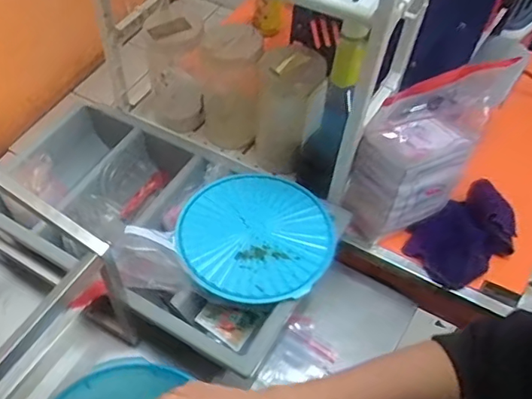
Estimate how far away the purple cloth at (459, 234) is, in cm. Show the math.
Edges: (422, 267), (511, 206)
Real span ≈ 15.0 cm
Span in the image = √((511 - 422)² + (267 - 206)²) = 108 px
Focal length ≈ 530 px
Distance = focal length · real span / span in the image = 530 · 15.0 / 108 = 73.6 cm
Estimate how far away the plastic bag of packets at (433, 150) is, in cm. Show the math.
Edges: (470, 63), (369, 244)
Real span ≈ 26.6 cm
Span in the image = √((470 - 369)² + (244 - 63)²) = 207 px
Distance = focal length · real span / span in the image = 530 · 26.6 / 207 = 68.1 cm
